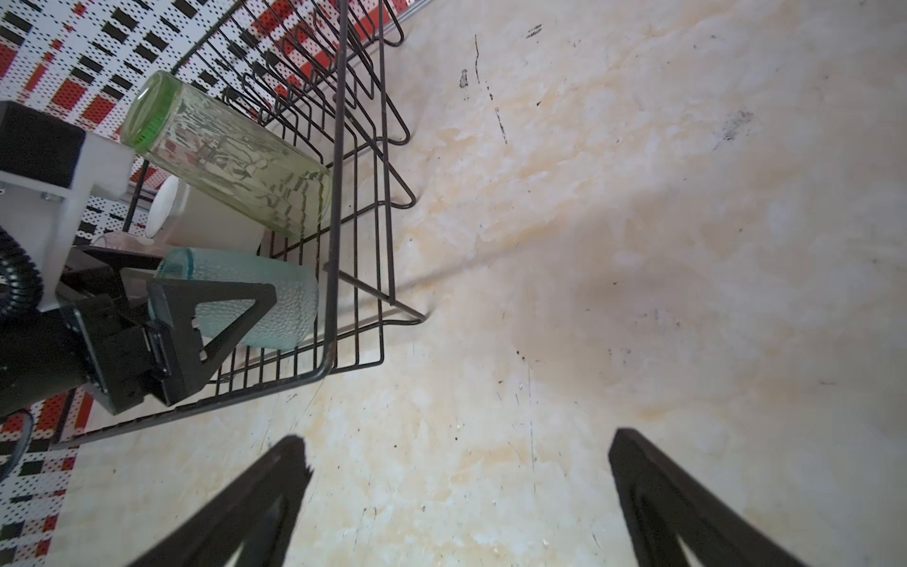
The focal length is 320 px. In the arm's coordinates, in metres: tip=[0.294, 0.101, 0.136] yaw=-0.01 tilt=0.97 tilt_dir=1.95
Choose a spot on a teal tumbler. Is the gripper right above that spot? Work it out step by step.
Teal tumbler: pixel (281, 329)
Where the gripper would land: (554, 439)
Error right in the image ≈ -0.208 m
Error up in the image ≈ 0.078 m
Image right, in the arm's axes = (cos(yaw), sin(yaw)) = (cos(-0.01), sin(-0.01)) = (1.000, -0.010)
Image up, in the arm's axes = (-sin(yaw), cos(yaw)) = (0.010, 1.000)
Move = error right · image right + error up · image up = -0.208 · (1.000, -0.010) + 0.078 · (0.010, 1.000) = (-0.207, 0.080) m
Target = tip + move = (0.294, 0.101) + (-0.207, 0.080) = (0.087, 0.181) m
Length of the move = √((-0.207)² + 0.080²) = 0.222 m
Lined up (within 0.02 m)? 0.222 ≥ 0.02, so no
